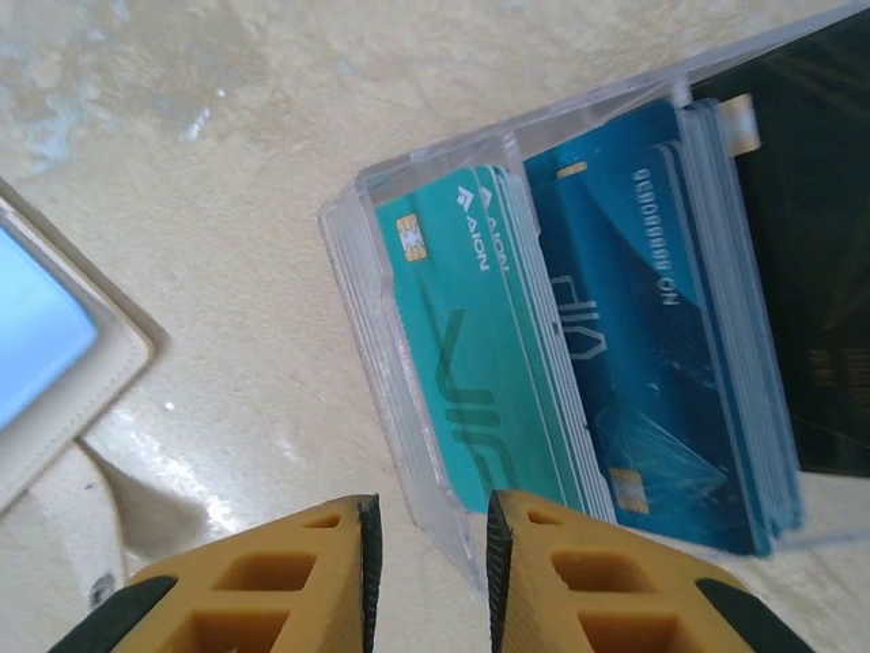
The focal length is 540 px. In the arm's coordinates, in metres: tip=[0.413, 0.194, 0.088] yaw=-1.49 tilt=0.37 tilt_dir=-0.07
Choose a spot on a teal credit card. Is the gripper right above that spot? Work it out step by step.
Teal credit card: at (460, 298)
Going straight down, the gripper lands at: (426, 437)
Error right in the picture ≈ 0.007 m
Error up in the picture ≈ 0.037 m
Picture right, in the arm's axes = (cos(yaw), sin(yaw)) = (cos(-1.49), sin(-1.49)) = (0.081, -0.997)
Picture up, in the arm's axes = (-sin(yaw), cos(yaw)) = (0.997, 0.081)
Move = error right × picture right + error up × picture up = 0.007 × (0.081, -0.997) + 0.037 × (0.997, 0.081) = (0.037, -0.004) m
Target = tip + move = (0.413, 0.194) + (0.037, -0.004) = (0.450, 0.190) m
Length of the move = √(0.037² + (-0.004)²) = 0.037 m
Lined up (within 0.02 m)? 0.037 ≥ 0.02, so no
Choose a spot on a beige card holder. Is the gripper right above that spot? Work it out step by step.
Beige card holder: at (56, 418)
Going straight down, the gripper lands at: (426, 437)
Error right in the picture ≈ -0.114 m
Error up in the picture ≈ -0.002 m
Picture right, in the arm's axes = (cos(yaw), sin(yaw)) = (cos(-1.49), sin(-1.49)) = (0.081, -0.997)
Picture up, in the arm's axes = (-sin(yaw), cos(yaw)) = (0.997, 0.081)
Move = error right × picture right + error up × picture up = -0.114 × (0.081, -0.997) + (-0.002) × (0.997, 0.081) = (-0.011, 0.113) m
Target = tip + move = (0.413, 0.194) + (-0.011, 0.113) = (0.402, 0.307) m
Length of the move = √((-0.011)² + 0.113²) = 0.114 m
Lined up (within 0.02 m)? 0.114 ≥ 0.02, so no
